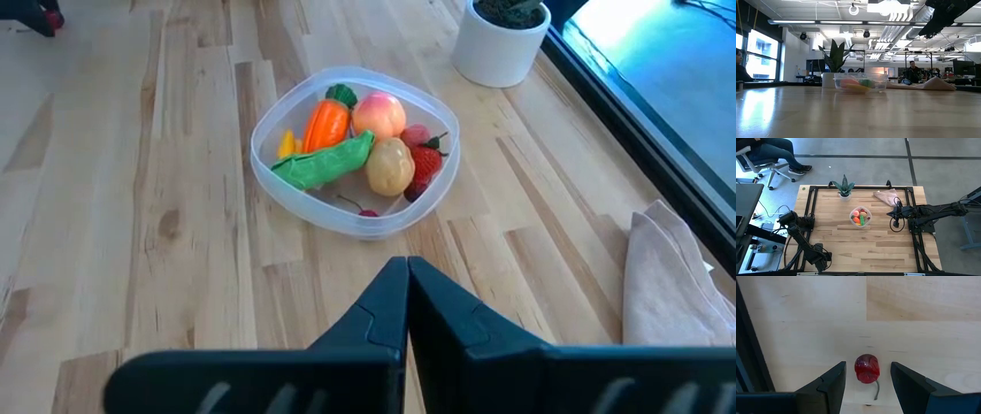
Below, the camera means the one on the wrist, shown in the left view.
Camera-to-pixel (23, 365) range? Answer in a sentence. Answer: Seen from the camera, pixel (23, 365) lies at a depth of 25.7 cm.
Tell me the distance from the viewpoint to the green cucumber near (324, 163). Answer in a sentence. Answer: In this image, the depth of the green cucumber near (324, 163) is roughly 33.7 cm.
How far off is the beige potato near (390, 164) from whoever took this picture? Answer in a sentence. Answer: Relative to the camera, the beige potato near (390, 164) sits at a depth of 33.8 cm.
Length of the straight line joining the beige potato near (390, 164) and the green cucumber near (324, 163)? Answer in a sentence. Answer: distance from the beige potato near (390, 164) to the green cucumber near (324, 163) is roughly 6.0 cm
Depth to the orange carrot near (326, 121), please. Answer in a sentence. Answer: The range from the camera to the orange carrot near (326, 121) is 35.3 cm.
Looking at this photo, what's the depth of pixel (518, 313)? Answer in a sentence. Answer: Seen from the camera, pixel (518, 313) lies at a depth of 30.9 cm.
So how far away from us is pixel (126, 269) in this picture? Answer in a sentence. Answer: Pixel (126, 269) sits 30.1 cm from the camera.
